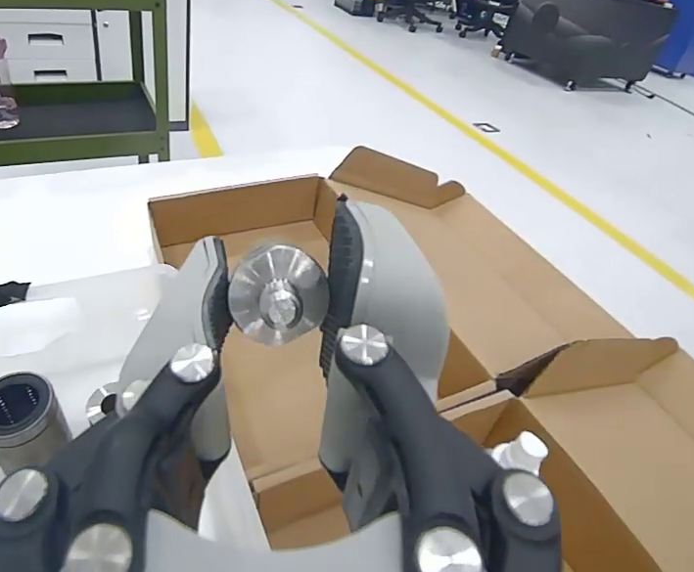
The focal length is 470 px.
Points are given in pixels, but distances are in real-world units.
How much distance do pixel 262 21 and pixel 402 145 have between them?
2.121 m

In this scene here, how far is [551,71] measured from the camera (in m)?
3.727

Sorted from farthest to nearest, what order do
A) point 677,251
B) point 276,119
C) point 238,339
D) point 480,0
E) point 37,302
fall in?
point 480,0, point 276,119, point 677,251, point 238,339, point 37,302

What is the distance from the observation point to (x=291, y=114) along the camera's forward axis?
2.268m

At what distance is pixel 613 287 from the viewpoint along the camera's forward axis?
1663 mm

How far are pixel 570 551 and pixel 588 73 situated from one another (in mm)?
3908

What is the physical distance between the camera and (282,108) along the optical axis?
2322mm

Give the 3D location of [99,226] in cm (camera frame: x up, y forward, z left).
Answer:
(7.1, 54.0, 30.5)

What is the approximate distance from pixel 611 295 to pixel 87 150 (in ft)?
5.339

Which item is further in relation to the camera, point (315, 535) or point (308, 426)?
point (308, 426)

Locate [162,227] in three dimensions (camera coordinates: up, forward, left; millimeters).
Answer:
(65, 510, 211)

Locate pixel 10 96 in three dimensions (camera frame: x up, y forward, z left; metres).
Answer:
(0.460, 1.014, 0.827)

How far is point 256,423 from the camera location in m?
0.397

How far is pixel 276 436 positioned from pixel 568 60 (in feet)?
12.712

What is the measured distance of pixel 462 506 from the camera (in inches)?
2.76

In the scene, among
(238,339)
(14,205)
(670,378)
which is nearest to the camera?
(238,339)

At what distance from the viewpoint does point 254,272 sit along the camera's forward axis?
0.370 ft

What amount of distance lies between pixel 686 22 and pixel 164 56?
188.94 inches

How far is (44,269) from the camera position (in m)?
0.480

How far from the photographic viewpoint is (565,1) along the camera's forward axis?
3230 mm

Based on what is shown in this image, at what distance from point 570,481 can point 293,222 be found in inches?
15.79

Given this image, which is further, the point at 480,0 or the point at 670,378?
the point at 480,0

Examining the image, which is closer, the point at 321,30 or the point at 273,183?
the point at 273,183
